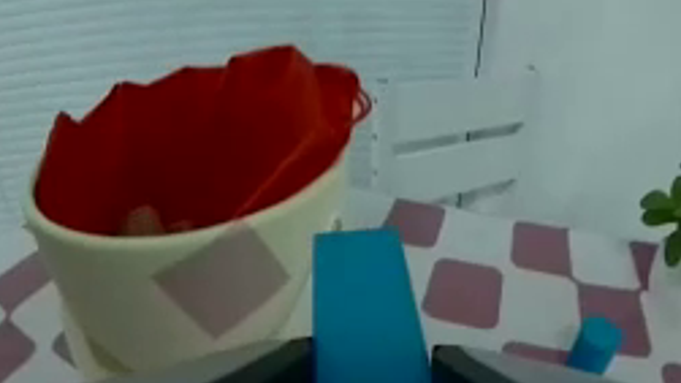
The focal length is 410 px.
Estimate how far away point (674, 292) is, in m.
0.32
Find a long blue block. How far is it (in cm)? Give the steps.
Pixel: (367, 319)
Edge pixels: (312, 329), (421, 324)
Size in the image = √((421 − 312)² + (329 − 324)²) = 109 px
Actual size ≈ 3.1 cm
Depth = focal length × actual size ÷ size in the image = 410 × 3.1 ÷ 109 = 11.7 cm
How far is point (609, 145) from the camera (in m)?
0.81
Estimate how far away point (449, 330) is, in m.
0.33
